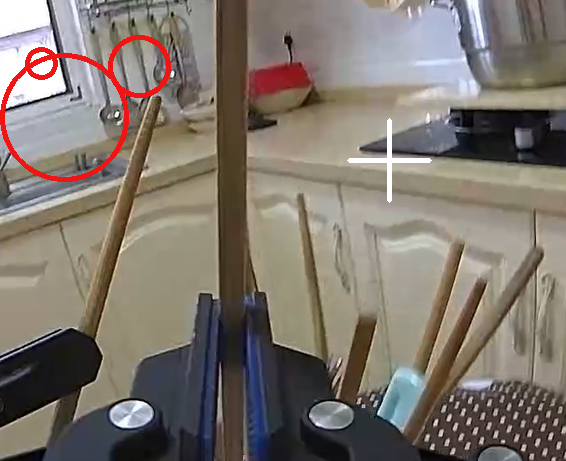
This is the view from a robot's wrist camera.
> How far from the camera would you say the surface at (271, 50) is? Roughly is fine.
199 cm from the camera.
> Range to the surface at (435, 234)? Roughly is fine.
Looks like 84 cm.
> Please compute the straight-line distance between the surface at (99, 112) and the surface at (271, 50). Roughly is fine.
It comes to 71 cm.
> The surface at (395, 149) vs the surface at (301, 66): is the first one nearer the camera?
Yes
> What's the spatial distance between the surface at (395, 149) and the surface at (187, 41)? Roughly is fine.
Straight line: 112 cm.
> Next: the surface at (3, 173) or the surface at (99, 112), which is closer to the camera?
It's the surface at (3, 173).
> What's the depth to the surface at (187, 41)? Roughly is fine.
179 cm from the camera.
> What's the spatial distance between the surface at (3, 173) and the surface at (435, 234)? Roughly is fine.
Straight line: 118 cm.
